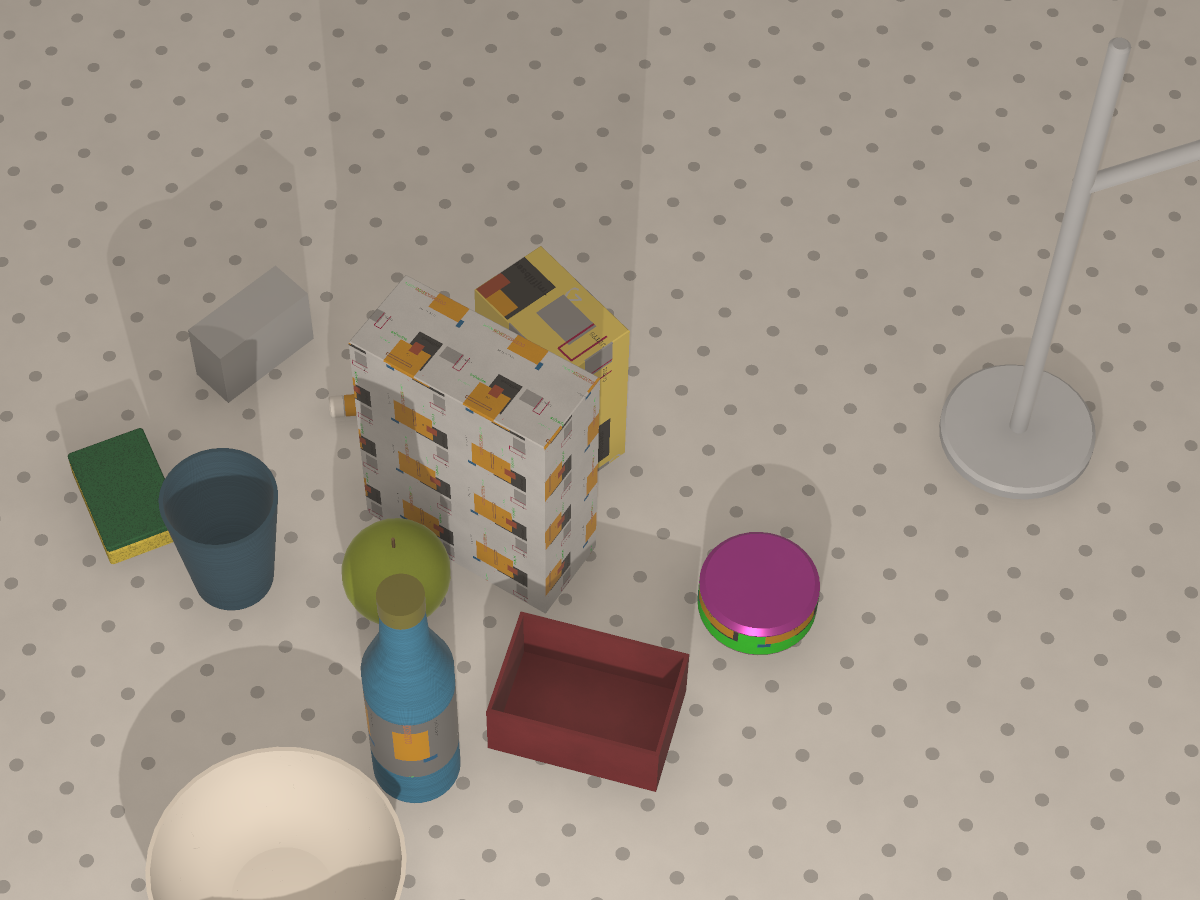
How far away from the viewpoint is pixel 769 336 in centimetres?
200.7

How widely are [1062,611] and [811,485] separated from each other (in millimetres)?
203

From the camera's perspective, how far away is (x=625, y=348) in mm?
1831

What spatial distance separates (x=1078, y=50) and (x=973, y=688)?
0.607 m

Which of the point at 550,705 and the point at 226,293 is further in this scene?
the point at 226,293

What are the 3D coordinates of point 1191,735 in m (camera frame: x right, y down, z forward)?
(0.410, 0.198, 1.827)

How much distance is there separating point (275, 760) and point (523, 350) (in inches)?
12.59

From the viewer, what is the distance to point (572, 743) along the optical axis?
177.1 cm

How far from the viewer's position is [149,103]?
6.967ft

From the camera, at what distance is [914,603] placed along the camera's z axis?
1.881m

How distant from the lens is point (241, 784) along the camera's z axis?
1762 millimetres

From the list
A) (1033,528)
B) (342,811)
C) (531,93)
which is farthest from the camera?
(531,93)

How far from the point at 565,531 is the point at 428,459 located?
108 millimetres

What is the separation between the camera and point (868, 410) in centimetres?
197.1

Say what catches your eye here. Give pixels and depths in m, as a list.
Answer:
- sponge (122, 494): 1.893 m
- bottle (410, 697): 1.669 m

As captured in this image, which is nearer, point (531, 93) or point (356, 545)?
point (356, 545)

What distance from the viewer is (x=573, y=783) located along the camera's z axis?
1.800 metres

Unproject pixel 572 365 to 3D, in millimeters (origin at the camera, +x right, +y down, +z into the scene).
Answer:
(-18, -55, 1727)
